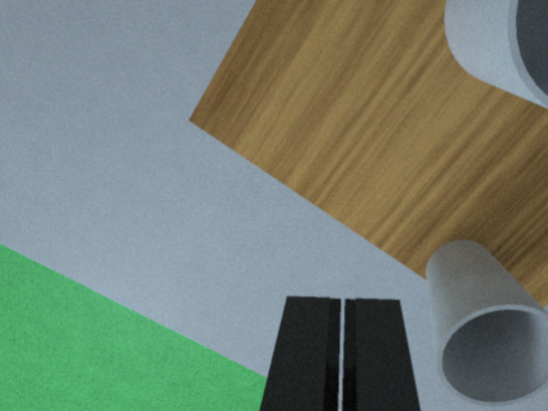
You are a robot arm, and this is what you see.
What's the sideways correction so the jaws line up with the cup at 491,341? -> 9.7 cm right.
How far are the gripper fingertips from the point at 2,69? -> 31.4 cm.
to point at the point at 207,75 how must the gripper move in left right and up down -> 8.9 cm left; 3.5 cm up.
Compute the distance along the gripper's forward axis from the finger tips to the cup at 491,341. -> 17.5 cm.
